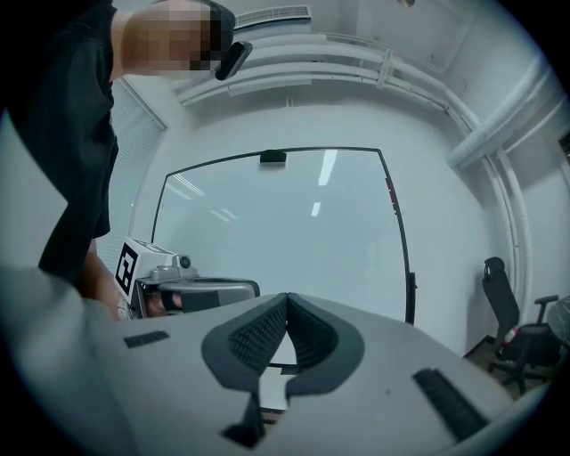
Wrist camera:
| estimated depth of the whiteboard at (285,232) (cm) | 50 |
| the point at (202,126)/the point at (319,257) closer to camera | point at (319,257) |
| range to the point at (329,229) (cm) | 48 |
